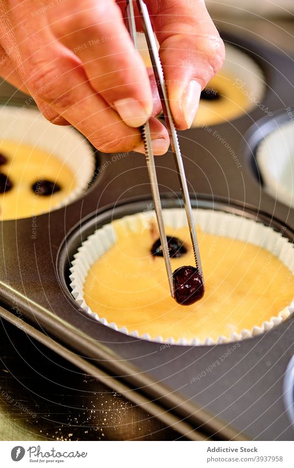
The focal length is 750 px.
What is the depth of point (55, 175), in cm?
37.9
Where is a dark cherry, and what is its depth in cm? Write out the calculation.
Pixel: (187, 285)
Endpoints: (186, 266), (189, 304)
Apparent size = √((189 − 186)² + (304 − 266)²) = 38 px
Physical size ≈ 1.4 cm
Depth = focal length × physical size ÷ apparent size = 750 × 1.4 ÷ 38 = 27.6 cm
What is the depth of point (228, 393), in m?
0.246
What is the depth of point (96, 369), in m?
0.258
